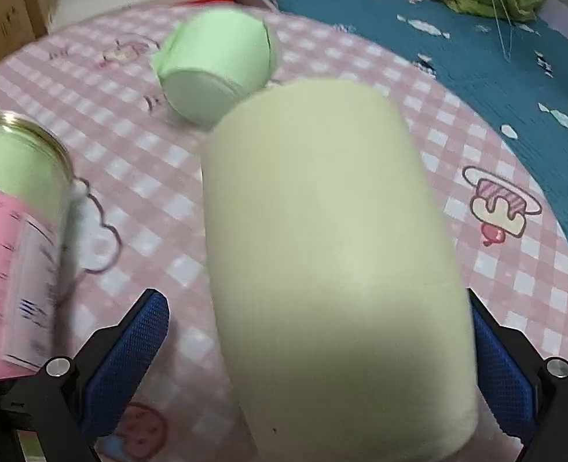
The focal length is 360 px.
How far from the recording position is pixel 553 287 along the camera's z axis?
14.5 cm

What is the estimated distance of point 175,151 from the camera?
0.617 ft

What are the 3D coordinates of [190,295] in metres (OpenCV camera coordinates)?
(-0.039, 0.028, 0.146)

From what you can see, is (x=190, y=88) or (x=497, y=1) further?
(x=497, y=1)

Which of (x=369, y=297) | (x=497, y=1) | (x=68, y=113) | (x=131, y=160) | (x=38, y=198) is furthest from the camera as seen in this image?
(x=497, y=1)

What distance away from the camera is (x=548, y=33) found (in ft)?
3.222

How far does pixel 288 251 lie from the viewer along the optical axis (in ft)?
0.266

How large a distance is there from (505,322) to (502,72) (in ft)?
2.994

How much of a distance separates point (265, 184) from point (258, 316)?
3.3 centimetres

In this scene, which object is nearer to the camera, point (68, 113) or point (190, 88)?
point (190, 88)

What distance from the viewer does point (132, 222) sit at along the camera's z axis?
164mm

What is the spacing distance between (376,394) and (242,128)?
79mm

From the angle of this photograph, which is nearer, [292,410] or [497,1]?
[292,410]

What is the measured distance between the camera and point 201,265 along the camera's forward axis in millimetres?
154

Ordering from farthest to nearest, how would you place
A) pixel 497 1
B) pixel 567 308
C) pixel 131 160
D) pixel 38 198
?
pixel 497 1
pixel 131 160
pixel 567 308
pixel 38 198

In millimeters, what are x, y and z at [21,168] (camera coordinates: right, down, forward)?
(-106, -21, 113)

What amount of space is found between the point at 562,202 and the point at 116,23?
2.469 feet

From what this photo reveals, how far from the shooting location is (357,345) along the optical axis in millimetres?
72

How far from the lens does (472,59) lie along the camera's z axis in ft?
2.555

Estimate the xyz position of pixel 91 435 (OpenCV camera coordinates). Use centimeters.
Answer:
(-4.6, 4.9, 6.4)

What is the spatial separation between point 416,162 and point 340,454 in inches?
3.28

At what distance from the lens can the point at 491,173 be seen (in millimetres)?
185

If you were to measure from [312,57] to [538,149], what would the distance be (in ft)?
2.065
